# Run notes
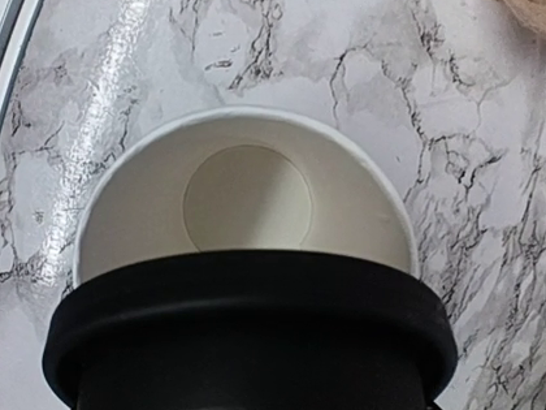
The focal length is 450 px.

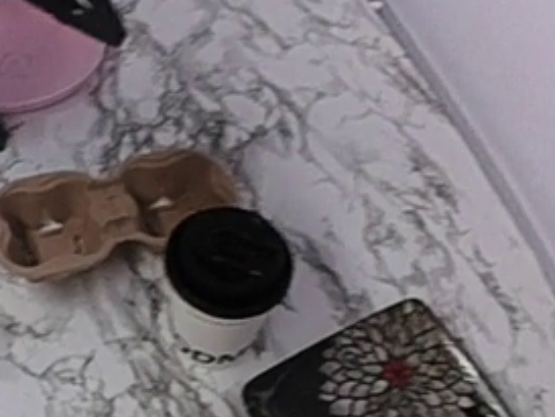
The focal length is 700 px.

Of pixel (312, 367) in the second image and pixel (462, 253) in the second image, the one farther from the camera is pixel (462, 253) in the second image.
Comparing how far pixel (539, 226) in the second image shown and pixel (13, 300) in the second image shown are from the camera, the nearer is pixel (13, 300) in the second image shown.
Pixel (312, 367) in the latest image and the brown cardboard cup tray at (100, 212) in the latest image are 8.4in apart.
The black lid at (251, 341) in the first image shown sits 2.5in from the camera.
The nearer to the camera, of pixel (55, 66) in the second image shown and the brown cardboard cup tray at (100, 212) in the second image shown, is the brown cardboard cup tray at (100, 212) in the second image shown.
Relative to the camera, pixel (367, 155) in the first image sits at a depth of 8.3in.
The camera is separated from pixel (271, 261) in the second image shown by 18.5in.
